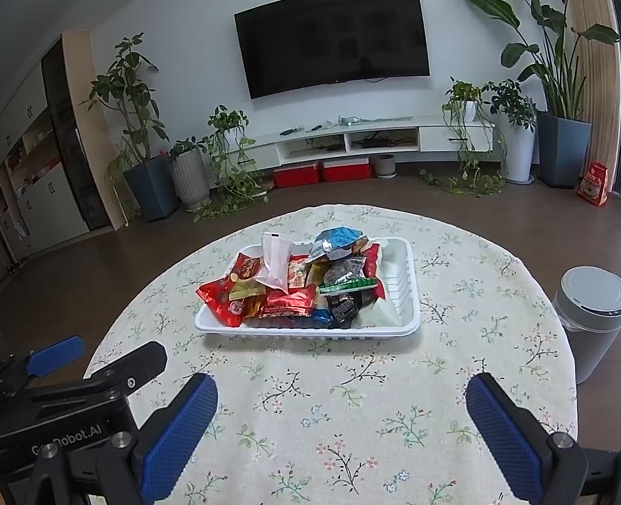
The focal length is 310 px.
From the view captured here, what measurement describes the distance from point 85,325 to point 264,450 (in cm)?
178.7

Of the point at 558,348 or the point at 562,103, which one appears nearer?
the point at 558,348

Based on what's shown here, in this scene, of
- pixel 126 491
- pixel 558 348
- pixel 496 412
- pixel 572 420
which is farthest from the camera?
pixel 558 348

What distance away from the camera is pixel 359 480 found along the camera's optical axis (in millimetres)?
193

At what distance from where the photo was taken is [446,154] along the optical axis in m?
2.100

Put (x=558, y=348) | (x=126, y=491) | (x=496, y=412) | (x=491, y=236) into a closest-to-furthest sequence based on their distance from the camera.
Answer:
(x=126, y=491) → (x=496, y=412) → (x=558, y=348) → (x=491, y=236)

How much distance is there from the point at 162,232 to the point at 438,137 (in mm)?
2125

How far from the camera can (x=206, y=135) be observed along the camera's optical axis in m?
2.319

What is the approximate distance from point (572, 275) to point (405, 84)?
1.906m

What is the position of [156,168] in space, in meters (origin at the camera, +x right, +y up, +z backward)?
(-1.290, 0.726, -2.242)

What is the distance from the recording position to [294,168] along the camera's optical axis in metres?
2.251

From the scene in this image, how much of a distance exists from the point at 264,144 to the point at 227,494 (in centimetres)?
214.3

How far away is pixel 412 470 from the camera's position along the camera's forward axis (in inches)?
7.44

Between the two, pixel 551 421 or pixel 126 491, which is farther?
pixel 551 421

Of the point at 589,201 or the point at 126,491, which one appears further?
the point at 589,201

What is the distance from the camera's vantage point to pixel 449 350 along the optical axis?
286mm

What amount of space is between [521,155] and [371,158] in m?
1.101

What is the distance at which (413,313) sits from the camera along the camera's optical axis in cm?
30.8

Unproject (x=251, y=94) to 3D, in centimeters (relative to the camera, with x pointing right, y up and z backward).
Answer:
(-48.5, 124.4, -212.8)

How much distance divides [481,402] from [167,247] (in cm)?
213.8

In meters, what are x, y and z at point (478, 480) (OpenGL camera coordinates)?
(0.130, -0.178, -0.161)

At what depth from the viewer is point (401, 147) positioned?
1.973 meters

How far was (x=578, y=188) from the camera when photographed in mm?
1527
